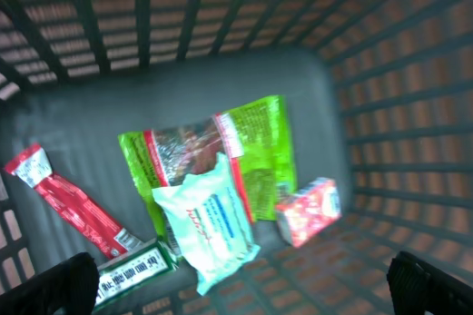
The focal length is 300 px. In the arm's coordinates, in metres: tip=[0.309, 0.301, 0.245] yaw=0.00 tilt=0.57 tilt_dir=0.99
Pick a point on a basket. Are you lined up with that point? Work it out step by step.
Basket: at (400, 73)
Spot straight below the gripper: (178, 202)
Offset right in the image ~ 0.195 m
Offset up in the image ~ 0.120 m
Image right, in the arm's axes = (cos(yaw), sin(yaw)) = (cos(0.00), sin(0.00)) = (1.000, 0.000)
Image up, in the arm's axes = (-sin(yaw), cos(yaw)) = (0.000, 1.000)
Move = offset right * image right + offset up * image up = 0.195 * (1.000, 0.000) + 0.120 * (0.000, 1.000) = (0.195, 0.120) m
Goal = tip + move = (0.309, 0.301) + (0.195, 0.120) = (0.504, 0.421) m
Length of the move = sqrt(0.195**2 + 0.120**2) = 0.229 m
Lined up (within 0.02 m)? 0.229 >= 0.02, so no
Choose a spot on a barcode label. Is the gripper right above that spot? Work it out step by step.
Barcode label: at (133, 271)
Spot straight below the gripper: (178, 202)
Offset right in the image ~ -0.038 m
Offset up in the image ~ -0.064 m
Image right, in the arm's axes = (cos(yaw), sin(yaw)) = (cos(0.00), sin(0.00)) = (1.000, 0.000)
Image up, in the arm's axes = (-sin(yaw), cos(yaw)) = (0.000, 1.000)
Move = offset right * image right + offset up * image up = -0.038 * (1.000, 0.000) + (-0.064) * (0.000, 1.000) = (-0.038, -0.064) m
Goal = tip + move = (0.309, 0.301) + (-0.038, -0.064) = (0.271, 0.237) m
Length of the move = sqrt((-0.038)**2 + (-0.064)**2) = 0.074 m
Lined up (within 0.02 m)? 0.074 >= 0.02, so no
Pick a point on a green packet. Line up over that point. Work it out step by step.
Green packet: at (150, 261)
Spot straight below the gripper: (178, 202)
Offset right in the image ~ -0.024 m
Offset up in the image ~ -0.055 m
Image right, in the arm's axes = (cos(yaw), sin(yaw)) = (cos(0.00), sin(0.00)) = (1.000, 0.000)
Image up, in the arm's axes = (-sin(yaw), cos(yaw)) = (0.000, 1.000)
Move = offset right * image right + offset up * image up = -0.024 * (1.000, 0.000) + (-0.055) * (0.000, 1.000) = (-0.024, -0.055) m
Goal = tip + move = (0.309, 0.301) + (-0.024, -0.055) = (0.285, 0.246) m
Length of the move = sqrt((-0.024)**2 + (-0.055)**2) = 0.060 m
Lined up already (within 0.02 m)? 0.060 >= 0.02, so no
